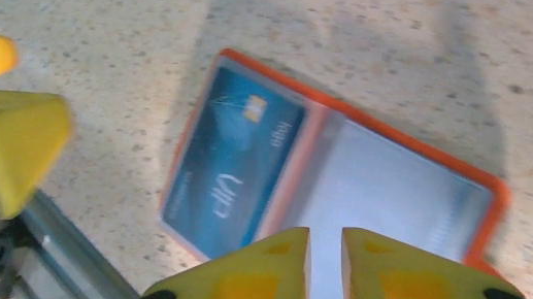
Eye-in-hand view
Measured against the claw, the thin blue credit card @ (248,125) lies left.
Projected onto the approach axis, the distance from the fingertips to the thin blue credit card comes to 9 centimetres.
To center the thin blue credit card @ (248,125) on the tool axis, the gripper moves 3 centimetres to the left and 2 centimetres down.
